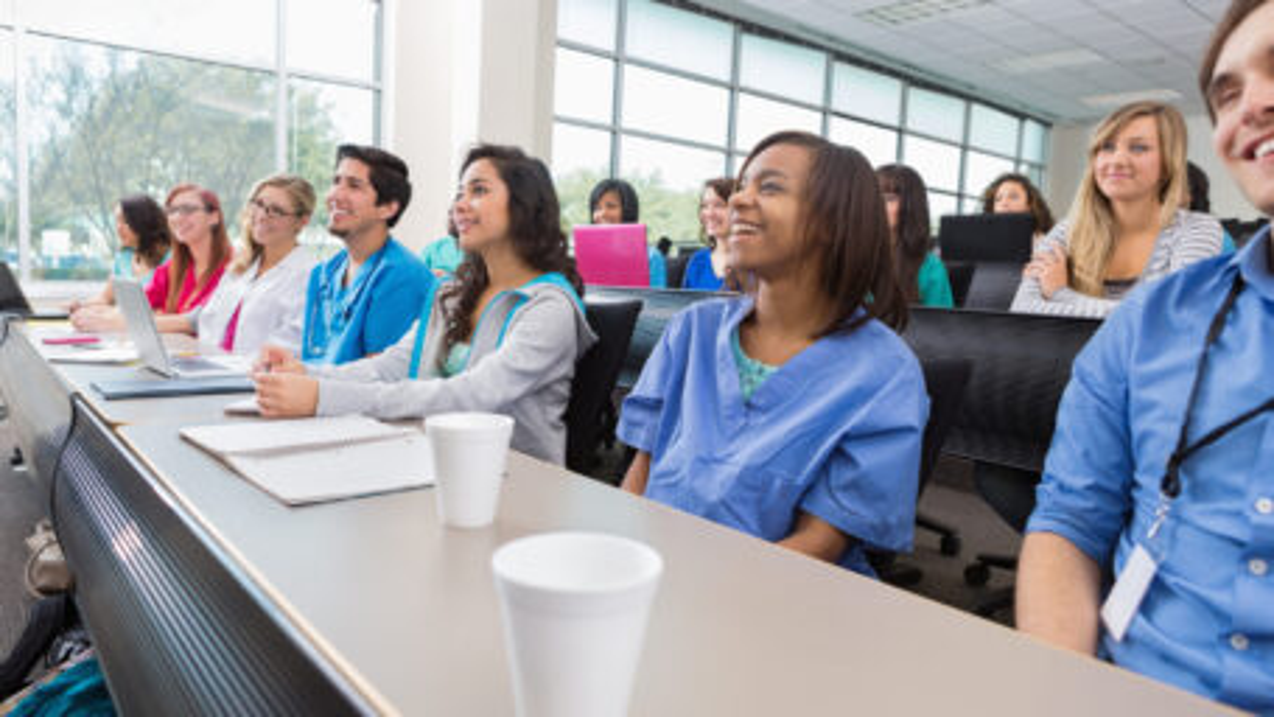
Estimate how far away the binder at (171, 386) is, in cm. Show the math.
Edges: (94, 391), (252, 382)
Real size ≈ 28.4 cm
Size in the image = √((252 − 94)² + (391 − 382)²) = 158 px
Focal length ≈ 800 px
Depth = focal length × real size ÷ size in the image = 800 × 28.4 ÷ 158 = 143.8 cm
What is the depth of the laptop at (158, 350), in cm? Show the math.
Edges: (117, 281), (238, 375)
Real size ≈ 34.0 cm
Size in the image = √((238 − 117)² + (375 − 281)²) = 153 px
Depth = focal length × real size ÷ size in the image = 800 × 34.0 ÷ 153 = 177.8 cm
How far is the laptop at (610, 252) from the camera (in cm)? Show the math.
Edges: (574, 255), (648, 255)
Real size ≈ 31.3 cm
Size in the image = 648 − 574 = 74 px
Depth = focal length × real size ÷ size in the image = 800 × 31.3 ÷ 74 = 338.4 cm
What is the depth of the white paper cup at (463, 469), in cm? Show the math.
Edges: (468, 412), (468, 528)
Real size ≈ 10.9 cm
Size in the image = 528 − 412 = 116 px
Depth = focal length × real size ÷ size in the image = 800 × 10.9 ÷ 116 = 75.2 cm
